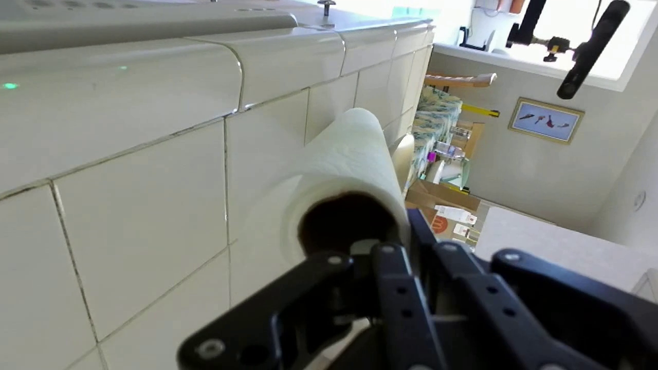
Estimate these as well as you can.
**What's the camera depth reading for the point at (175, 298)? [feet] Digits only.**
0.9

**What's the depth to the point at (148, 171)? [feet] Digits only.**
0.7

**Tell me the distance from the viewpoint to the point at (578, 200). [feet] Digits only.**
11.6

**Answer this for the image: the point at (497, 16) closer to the camera than the point at (233, 90)?**
nope

